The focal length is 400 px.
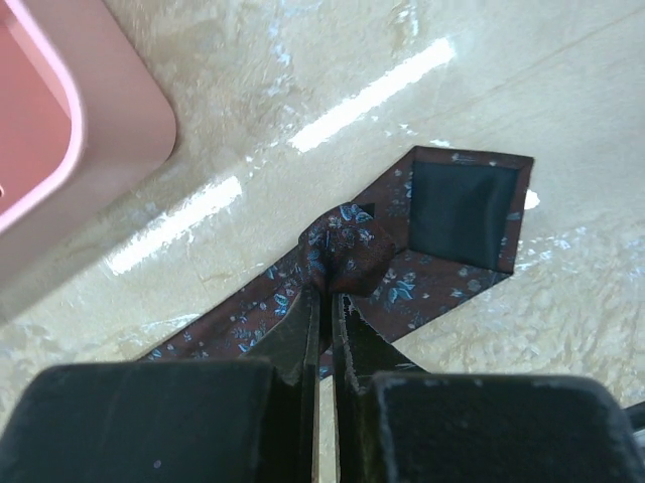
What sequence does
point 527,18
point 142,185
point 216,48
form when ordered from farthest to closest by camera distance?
point 142,185 > point 216,48 > point 527,18

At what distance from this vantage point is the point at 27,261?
0.733 ft

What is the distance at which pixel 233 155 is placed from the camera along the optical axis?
0.208 metres

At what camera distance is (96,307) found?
24.2 centimetres

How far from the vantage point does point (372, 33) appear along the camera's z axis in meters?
0.186

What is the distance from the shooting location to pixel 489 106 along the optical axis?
0.185 metres

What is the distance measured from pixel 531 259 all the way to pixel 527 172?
1.70 inches

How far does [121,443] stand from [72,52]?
15.2cm

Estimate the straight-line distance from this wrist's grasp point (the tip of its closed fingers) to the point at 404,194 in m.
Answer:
0.075

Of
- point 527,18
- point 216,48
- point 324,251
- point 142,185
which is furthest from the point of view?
point 142,185

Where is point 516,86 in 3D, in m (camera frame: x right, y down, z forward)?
(0.086, -0.075, 0.182)

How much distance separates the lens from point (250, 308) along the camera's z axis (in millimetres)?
223

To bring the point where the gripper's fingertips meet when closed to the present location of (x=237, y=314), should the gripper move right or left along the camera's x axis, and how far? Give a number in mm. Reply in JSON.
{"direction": "left", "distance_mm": 51}

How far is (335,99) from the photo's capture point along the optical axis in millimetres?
195

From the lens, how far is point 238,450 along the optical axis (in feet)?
0.098

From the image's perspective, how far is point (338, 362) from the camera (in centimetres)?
8.1

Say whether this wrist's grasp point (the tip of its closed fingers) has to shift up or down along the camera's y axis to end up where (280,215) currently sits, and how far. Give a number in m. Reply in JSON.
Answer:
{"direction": "up", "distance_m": 0.035}

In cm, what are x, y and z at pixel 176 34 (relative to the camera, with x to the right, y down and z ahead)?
(-7.8, -10.8, 19.9)

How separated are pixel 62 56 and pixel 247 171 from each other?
9.5 cm

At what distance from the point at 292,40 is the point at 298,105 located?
0.030 metres

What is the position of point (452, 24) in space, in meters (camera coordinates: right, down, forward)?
(0.056, -0.102, 0.180)

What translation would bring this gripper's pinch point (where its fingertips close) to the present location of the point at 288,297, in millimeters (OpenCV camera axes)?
(-21, 9, 69)

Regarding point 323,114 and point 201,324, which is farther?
point 201,324

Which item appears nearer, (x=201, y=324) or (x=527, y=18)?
(x=527, y=18)

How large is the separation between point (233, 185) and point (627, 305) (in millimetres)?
210

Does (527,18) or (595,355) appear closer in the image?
(527,18)

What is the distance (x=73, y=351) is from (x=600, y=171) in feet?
1.040
